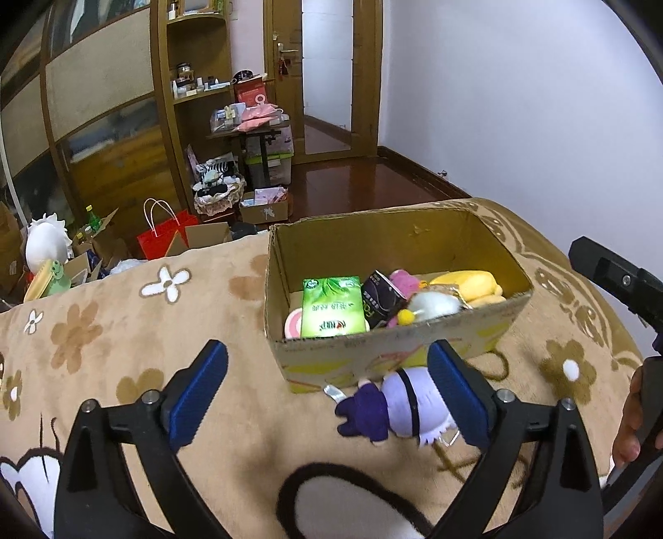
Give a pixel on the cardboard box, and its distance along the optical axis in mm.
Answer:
(398,353), 201 mm

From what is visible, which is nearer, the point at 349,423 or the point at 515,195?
the point at 349,423

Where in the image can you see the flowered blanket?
[104,332]

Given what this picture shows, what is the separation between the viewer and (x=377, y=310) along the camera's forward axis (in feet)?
0.867

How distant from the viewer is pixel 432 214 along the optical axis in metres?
0.282

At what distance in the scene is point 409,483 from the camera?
0.164 metres

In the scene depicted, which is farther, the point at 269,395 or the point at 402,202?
the point at 402,202

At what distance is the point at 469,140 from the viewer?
1201mm

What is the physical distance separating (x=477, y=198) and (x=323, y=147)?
1.655 metres

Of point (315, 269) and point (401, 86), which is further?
point (401, 86)

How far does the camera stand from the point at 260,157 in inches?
53.90

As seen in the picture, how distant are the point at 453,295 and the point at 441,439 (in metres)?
0.144

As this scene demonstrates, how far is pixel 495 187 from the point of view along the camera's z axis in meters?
1.159

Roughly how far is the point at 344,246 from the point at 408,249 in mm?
84

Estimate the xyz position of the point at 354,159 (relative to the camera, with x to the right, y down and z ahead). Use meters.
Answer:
(0.219, -0.954, 2.050)

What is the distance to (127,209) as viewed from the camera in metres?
1.049

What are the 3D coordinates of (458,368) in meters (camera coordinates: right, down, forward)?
(0.049, 0.037, 0.082)

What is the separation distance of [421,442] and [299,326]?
16.0 cm

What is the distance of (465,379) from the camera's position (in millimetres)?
76
